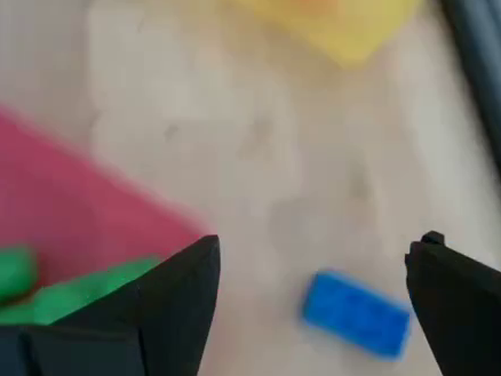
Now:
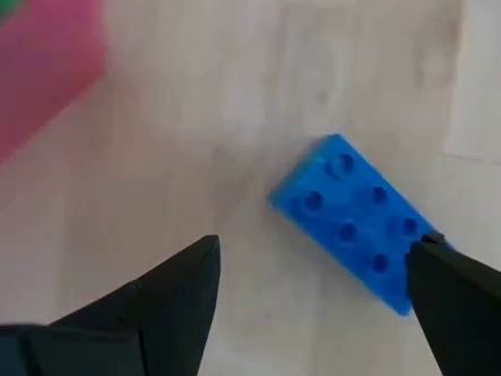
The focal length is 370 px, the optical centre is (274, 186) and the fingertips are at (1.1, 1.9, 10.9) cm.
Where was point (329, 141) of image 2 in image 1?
[323, 273]
